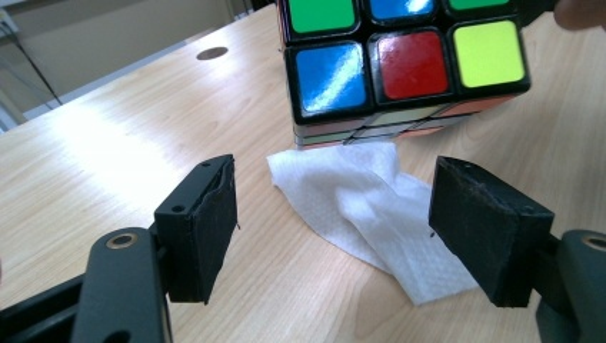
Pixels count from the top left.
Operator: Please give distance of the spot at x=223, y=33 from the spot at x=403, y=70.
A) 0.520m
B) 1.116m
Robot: A
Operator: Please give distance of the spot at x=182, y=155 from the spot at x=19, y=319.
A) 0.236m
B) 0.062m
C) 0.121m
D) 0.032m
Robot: A
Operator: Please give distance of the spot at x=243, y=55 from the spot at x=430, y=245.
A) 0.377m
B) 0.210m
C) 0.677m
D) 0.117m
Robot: A
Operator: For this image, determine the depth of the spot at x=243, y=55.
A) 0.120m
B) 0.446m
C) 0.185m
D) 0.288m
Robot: B
